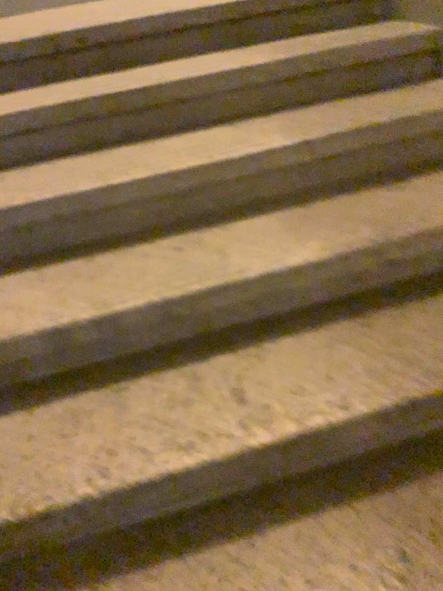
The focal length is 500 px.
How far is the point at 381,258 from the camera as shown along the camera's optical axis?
1.23m

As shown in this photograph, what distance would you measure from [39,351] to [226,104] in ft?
3.17

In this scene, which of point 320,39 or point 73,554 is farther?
point 320,39

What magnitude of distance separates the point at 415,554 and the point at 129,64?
166cm

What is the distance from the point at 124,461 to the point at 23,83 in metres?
1.36

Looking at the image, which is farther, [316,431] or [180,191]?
[180,191]

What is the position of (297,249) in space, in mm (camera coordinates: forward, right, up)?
(1166, 180, 93)

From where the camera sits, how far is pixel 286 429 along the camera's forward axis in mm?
939

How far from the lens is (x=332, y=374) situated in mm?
1026

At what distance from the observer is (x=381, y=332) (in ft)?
3.66

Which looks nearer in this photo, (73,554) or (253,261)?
(73,554)

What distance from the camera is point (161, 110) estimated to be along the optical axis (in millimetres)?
1552

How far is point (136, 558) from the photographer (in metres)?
0.91

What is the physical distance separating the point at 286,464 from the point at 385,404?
8.9 inches

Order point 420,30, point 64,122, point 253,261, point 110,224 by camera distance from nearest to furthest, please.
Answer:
1. point 253,261
2. point 110,224
3. point 64,122
4. point 420,30

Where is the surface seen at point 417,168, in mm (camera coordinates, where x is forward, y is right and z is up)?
(1451, 573, 350)

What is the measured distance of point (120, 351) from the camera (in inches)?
45.7

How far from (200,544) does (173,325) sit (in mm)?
454

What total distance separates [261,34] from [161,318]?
50.0 inches

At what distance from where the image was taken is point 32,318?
1.07 meters

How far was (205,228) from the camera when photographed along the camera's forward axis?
1.33 meters

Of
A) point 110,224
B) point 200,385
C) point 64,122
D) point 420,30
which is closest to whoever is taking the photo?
point 200,385

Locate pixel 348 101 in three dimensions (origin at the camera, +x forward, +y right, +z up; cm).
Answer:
(155, 40, 58)
